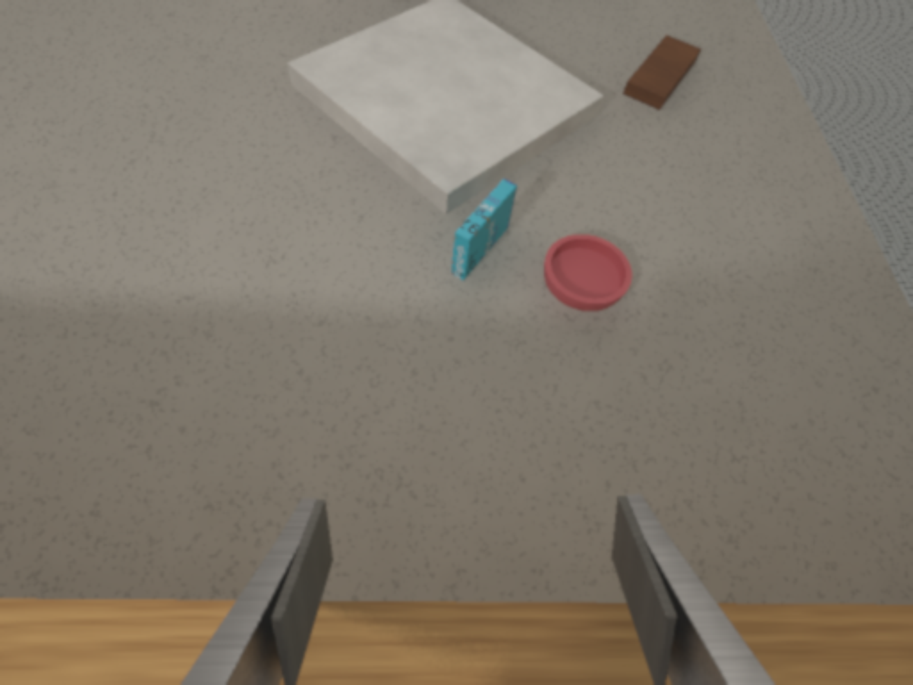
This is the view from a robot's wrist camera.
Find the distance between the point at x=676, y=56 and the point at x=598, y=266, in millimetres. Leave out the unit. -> 303
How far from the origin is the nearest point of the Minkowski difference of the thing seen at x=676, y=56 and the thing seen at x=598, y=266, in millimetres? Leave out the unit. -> 207
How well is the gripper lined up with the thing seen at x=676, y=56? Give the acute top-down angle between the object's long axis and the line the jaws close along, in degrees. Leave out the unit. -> 57
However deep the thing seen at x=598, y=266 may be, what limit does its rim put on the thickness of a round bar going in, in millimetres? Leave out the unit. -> 59
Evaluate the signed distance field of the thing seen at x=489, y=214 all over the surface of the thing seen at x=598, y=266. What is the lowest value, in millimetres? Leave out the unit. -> 42
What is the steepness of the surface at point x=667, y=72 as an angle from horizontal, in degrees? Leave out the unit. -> 1
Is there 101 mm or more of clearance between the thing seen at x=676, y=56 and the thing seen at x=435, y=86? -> no
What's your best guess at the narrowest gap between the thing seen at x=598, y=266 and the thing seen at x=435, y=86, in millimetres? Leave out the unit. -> 86
